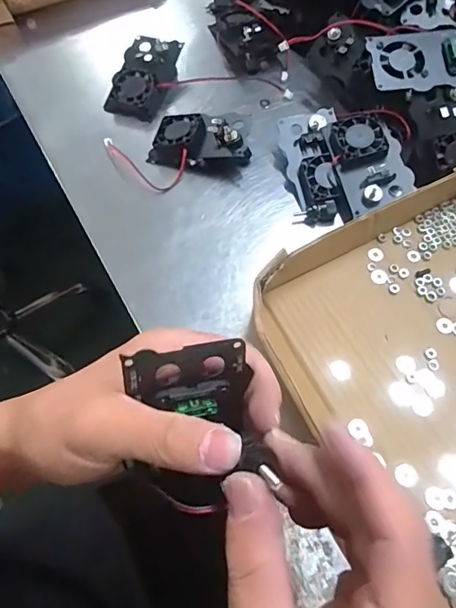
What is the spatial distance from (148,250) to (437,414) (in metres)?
0.249

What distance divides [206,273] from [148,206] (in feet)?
0.295

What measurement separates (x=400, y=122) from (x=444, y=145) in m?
0.042

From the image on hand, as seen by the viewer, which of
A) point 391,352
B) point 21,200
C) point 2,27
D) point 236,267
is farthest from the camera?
point 21,200

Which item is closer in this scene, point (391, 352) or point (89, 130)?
point (391, 352)

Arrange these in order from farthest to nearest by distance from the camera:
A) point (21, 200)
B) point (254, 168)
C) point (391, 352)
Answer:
point (21, 200) → point (254, 168) → point (391, 352)

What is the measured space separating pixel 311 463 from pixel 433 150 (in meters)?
0.301

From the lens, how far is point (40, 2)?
0.530m

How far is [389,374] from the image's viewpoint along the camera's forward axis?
0.328 meters

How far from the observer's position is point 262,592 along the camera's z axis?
16.9 cm

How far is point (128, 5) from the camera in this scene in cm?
55.6

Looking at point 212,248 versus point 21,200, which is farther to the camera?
point 21,200

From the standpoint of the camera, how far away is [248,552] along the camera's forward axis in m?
0.174

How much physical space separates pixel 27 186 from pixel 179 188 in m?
0.940

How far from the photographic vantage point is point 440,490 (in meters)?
0.293

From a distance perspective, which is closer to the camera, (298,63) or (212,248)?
(212,248)

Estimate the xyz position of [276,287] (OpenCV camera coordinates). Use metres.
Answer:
(0.037, -0.013, 0.365)

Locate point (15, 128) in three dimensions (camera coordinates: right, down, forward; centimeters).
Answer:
(-50.7, -42.4, 116.3)

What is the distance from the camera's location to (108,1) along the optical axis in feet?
1.810

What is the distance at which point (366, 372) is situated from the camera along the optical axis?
1.076 feet

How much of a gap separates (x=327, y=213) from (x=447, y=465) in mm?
205

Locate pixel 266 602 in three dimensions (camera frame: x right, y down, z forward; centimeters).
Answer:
(1.3, 10.1, 16.8)

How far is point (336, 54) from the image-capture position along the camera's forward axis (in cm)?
41.6
